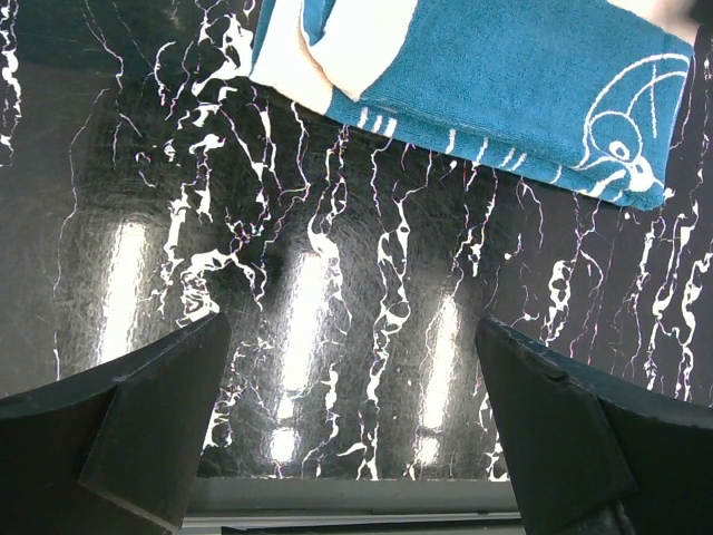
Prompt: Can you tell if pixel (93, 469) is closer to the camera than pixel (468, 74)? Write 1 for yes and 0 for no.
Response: 1

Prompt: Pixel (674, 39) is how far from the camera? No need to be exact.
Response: About 14 in

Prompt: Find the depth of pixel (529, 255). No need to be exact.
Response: About 15 in

